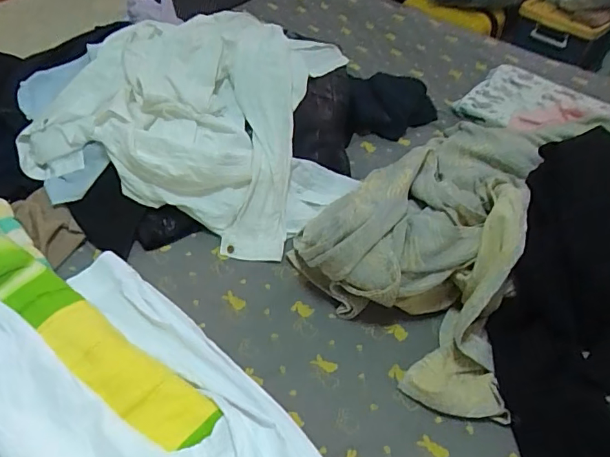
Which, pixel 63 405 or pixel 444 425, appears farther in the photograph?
pixel 444 425

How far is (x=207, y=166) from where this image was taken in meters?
0.89

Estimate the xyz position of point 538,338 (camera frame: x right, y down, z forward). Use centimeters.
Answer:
(34.5, 16.3, 71.7)

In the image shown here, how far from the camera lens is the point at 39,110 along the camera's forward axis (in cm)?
108.0

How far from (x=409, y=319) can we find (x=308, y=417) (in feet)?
0.76

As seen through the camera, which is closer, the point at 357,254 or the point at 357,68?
the point at 357,254

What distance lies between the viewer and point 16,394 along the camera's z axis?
547mm

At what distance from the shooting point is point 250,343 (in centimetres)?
75.3

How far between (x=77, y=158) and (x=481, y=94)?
3.134 feet

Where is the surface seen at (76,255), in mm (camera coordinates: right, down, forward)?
(-415, 49, 882)

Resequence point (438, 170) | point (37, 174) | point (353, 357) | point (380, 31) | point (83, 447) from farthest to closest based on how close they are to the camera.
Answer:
point (380, 31) > point (37, 174) > point (438, 170) > point (353, 357) > point (83, 447)

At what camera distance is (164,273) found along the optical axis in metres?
0.84

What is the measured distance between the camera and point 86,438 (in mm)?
518

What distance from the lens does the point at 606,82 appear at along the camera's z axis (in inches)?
52.92

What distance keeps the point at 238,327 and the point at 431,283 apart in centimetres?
30.9

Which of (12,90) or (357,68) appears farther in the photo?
(357,68)

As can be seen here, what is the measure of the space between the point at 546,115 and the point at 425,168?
452 mm

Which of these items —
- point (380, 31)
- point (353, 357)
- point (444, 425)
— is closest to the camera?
point (444, 425)

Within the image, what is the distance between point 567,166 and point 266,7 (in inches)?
47.75

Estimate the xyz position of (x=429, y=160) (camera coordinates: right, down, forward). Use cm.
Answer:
(22.3, -12.2, 86.9)

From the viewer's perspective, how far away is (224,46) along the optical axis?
1.00 m

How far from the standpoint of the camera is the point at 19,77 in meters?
1.12

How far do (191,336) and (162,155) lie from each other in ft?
1.15
